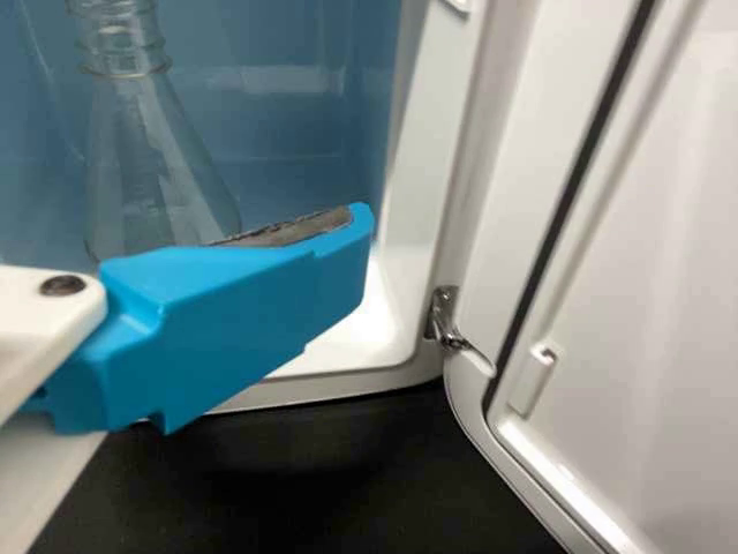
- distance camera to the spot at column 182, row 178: 251 mm
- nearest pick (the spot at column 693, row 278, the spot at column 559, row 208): the spot at column 693, row 278
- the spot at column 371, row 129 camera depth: 303 mm
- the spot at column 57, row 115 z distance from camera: 332 mm
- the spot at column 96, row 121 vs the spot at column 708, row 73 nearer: the spot at column 708, row 73
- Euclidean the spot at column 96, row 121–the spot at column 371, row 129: 147 mm
